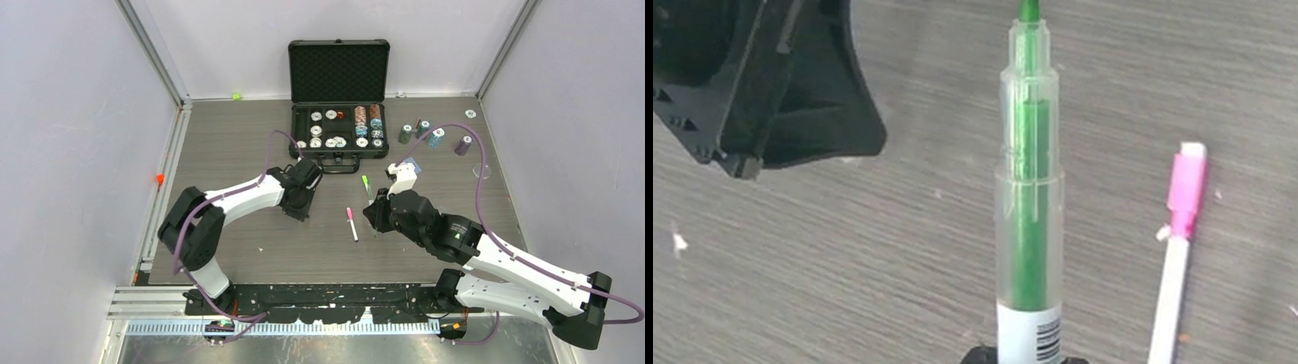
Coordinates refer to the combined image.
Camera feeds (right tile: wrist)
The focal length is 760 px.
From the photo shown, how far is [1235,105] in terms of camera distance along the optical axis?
1.074ft

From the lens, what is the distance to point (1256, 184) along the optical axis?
1.032ft

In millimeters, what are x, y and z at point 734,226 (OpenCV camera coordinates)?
(-132, 26, 432)

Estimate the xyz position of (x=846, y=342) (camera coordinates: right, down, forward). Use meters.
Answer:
(-0.065, 0.081, 0.383)

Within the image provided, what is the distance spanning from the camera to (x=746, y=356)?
16.07 inches

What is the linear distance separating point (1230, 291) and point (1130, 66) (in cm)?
11.4

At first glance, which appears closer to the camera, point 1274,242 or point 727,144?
point 727,144

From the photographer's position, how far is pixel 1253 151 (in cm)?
31.9

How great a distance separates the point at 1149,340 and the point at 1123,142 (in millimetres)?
91

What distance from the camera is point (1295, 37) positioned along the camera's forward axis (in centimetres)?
32.4

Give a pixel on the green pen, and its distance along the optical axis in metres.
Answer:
[1026,168], 0.104 metres

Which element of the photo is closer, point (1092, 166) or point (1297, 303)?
point (1297, 303)

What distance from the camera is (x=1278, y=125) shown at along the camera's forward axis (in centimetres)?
31.8

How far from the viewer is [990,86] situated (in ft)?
1.258

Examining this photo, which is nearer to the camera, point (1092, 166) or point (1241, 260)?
point (1241, 260)

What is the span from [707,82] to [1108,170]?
0.170 metres

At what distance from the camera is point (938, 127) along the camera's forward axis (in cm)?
39.1

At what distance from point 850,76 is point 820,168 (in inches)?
4.07
